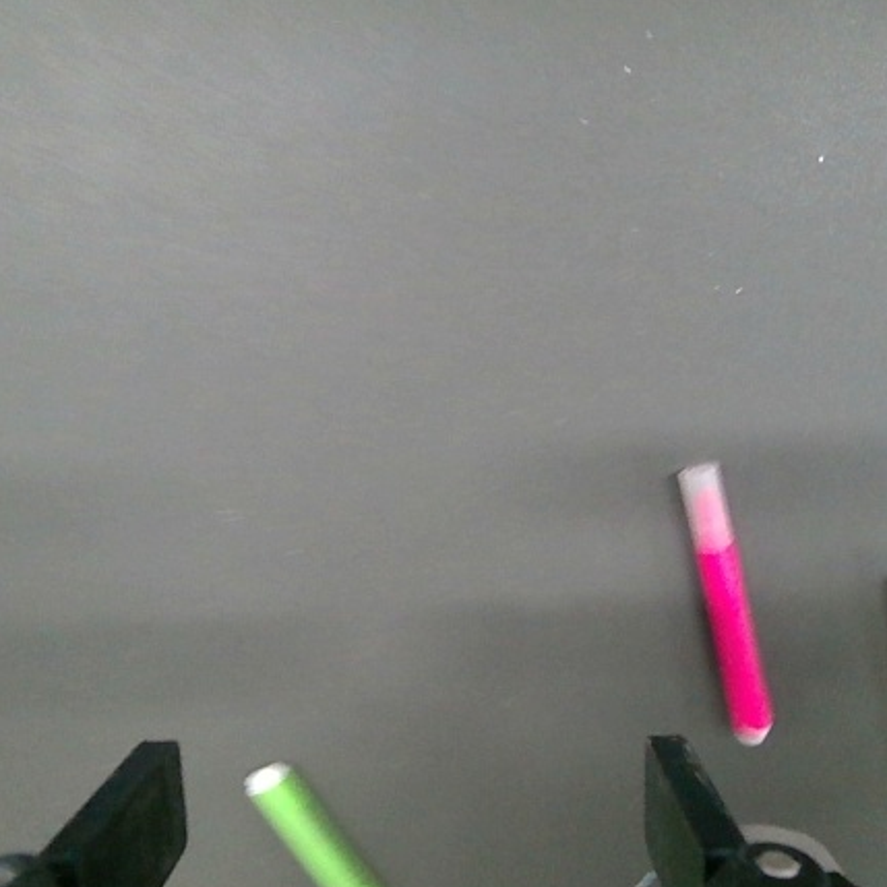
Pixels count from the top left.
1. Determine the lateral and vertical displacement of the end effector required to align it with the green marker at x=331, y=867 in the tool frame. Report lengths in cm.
left 5.5 / down 13.7
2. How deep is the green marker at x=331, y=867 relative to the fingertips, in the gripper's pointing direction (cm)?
20.5
